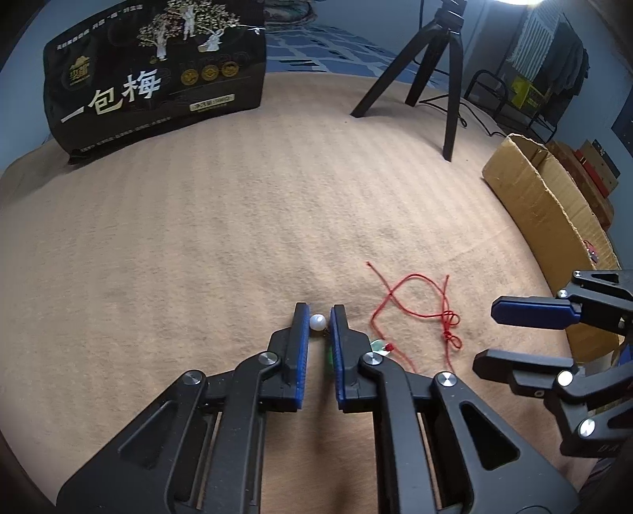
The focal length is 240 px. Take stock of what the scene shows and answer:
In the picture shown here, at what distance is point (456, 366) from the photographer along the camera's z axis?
11.6cm

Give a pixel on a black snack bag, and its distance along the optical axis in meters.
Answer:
(158, 75), 0.143 meters

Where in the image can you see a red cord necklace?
[419,304]

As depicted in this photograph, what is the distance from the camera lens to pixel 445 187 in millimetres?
202

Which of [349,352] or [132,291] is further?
[132,291]

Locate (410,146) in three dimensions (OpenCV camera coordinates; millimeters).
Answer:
(99, -109, 230)

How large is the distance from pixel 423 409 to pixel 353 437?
52 mm

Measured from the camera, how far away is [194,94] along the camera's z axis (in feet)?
0.58

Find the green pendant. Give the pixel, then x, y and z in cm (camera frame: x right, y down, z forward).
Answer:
(379, 345), at (3.3, 5.1, 11.9)

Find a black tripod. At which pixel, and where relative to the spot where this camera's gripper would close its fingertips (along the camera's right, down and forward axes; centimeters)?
[453, 82], offset (14.8, -21.5, 5.6)

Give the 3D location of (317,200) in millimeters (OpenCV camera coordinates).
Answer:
(0, -34, 165)

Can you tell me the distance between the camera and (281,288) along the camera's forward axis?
128 mm

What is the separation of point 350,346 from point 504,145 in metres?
0.26

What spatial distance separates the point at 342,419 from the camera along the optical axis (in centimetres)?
9.6

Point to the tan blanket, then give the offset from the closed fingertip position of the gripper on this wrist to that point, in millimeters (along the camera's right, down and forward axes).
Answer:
[237,218], offset (-51, -55, 18)

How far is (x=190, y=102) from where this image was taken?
18.1 cm

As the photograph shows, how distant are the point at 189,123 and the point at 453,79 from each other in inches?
11.15

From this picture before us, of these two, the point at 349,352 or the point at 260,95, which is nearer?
the point at 349,352

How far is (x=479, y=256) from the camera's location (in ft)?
0.54

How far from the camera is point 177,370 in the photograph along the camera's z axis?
9.5cm

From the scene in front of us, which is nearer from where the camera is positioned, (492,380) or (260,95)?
(492,380)

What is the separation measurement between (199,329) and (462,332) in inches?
6.07

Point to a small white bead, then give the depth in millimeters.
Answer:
[317, 322], 117 millimeters
